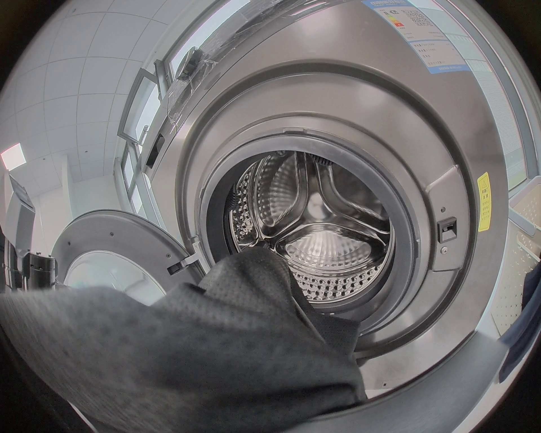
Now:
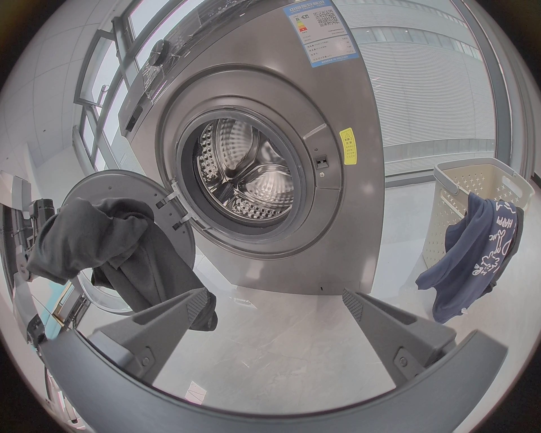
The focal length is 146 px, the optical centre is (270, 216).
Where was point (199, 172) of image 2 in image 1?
[231, 228]
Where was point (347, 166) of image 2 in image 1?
[479, 233]
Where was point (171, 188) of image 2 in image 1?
[192, 248]
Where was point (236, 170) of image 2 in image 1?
[276, 227]
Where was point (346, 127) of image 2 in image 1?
[483, 172]
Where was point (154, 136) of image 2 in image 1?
[176, 175]
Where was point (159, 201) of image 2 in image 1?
[173, 264]
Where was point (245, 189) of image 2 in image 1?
[284, 251]
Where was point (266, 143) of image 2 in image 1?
[315, 196]
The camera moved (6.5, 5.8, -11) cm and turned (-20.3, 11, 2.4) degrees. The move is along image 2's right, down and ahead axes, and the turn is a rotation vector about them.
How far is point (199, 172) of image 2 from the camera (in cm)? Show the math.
Same point in image 1: (231, 228)
Lens distortion: too large to triangulate
Depth by eye ≈ 40.4 cm
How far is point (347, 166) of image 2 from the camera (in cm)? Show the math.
Same point in image 1: (479, 233)
Lens distortion: too large to triangulate
Depth by eye ≈ 20.4 cm
